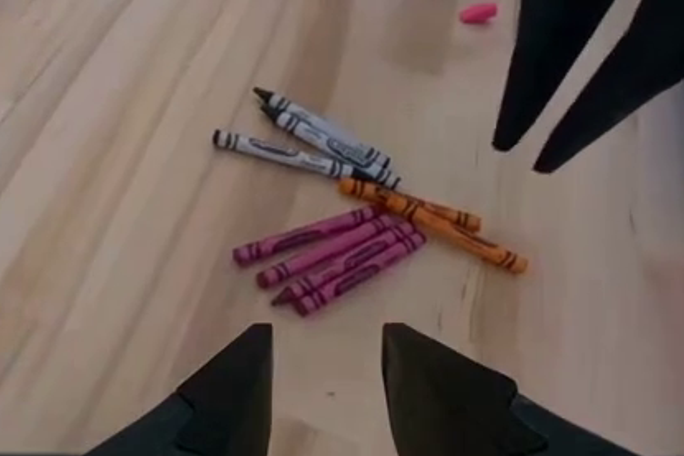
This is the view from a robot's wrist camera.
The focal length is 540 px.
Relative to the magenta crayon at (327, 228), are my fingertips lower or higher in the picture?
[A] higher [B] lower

[B]

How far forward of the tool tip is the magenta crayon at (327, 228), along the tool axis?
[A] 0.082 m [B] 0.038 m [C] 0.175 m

[C]

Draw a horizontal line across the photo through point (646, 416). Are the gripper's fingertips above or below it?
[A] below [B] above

[B]

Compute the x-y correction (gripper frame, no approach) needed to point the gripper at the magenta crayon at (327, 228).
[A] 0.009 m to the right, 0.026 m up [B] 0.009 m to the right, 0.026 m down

[B]

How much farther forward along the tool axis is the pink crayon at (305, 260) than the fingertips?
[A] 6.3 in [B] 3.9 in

[A]

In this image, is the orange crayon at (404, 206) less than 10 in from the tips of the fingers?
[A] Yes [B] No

[A]

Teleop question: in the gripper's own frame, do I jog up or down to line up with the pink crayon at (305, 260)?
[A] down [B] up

[A]

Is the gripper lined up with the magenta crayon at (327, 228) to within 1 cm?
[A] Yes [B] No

[B]

